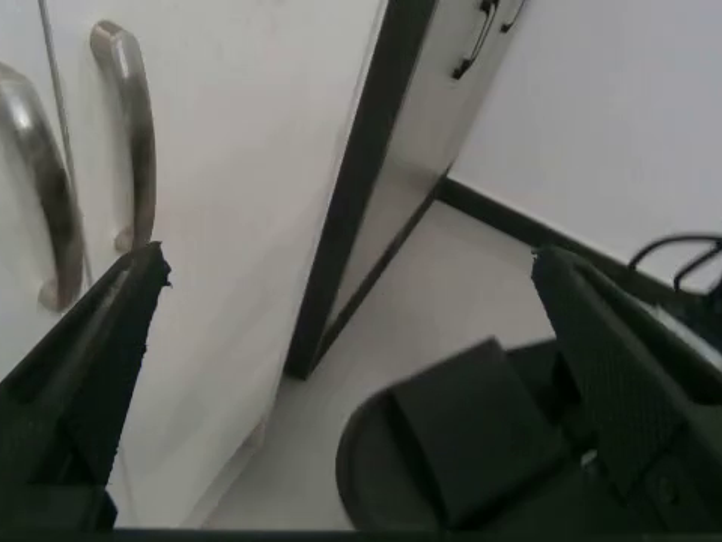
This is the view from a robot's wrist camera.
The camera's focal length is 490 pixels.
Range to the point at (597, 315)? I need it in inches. About 4.0 inches.
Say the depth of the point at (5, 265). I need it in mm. The point at (5, 265) sits about 184 millimeters away.
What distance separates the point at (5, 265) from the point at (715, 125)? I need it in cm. Straight line: 127.7 centimeters.
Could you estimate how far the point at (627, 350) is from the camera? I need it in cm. Somewhere near 9.3 centimeters.
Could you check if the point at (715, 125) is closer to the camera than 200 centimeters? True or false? True
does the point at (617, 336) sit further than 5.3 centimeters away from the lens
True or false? True
